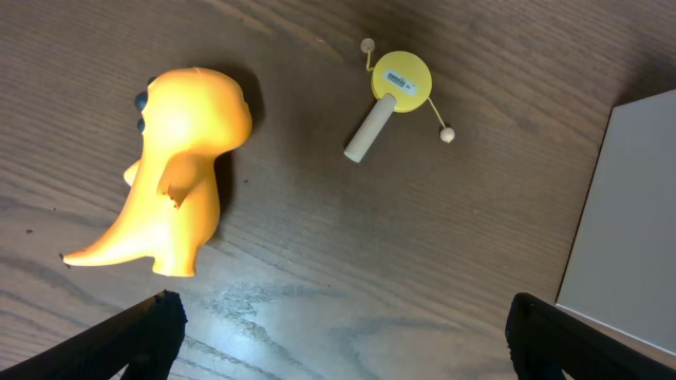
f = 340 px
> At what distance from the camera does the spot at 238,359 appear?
Its depth is about 27 cm.
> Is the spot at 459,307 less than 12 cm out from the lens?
No
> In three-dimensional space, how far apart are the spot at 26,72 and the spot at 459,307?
roughly 39 cm
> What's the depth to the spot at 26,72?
Roughly 26 cm from the viewpoint.
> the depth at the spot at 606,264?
Approximately 25 cm.
